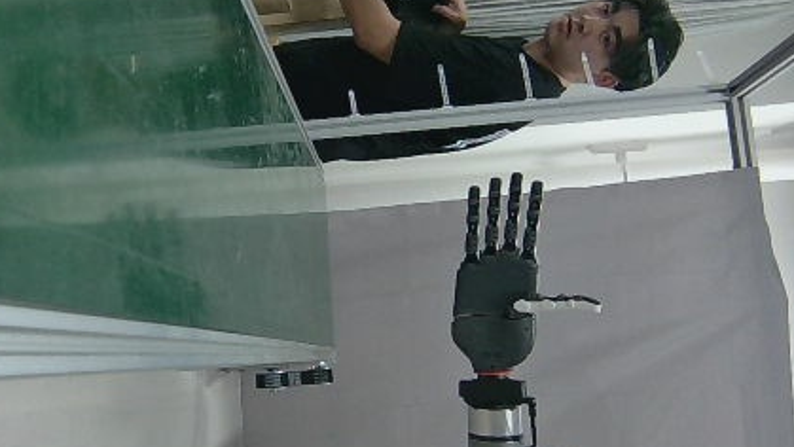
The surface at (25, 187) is 0.0 cm above the table.
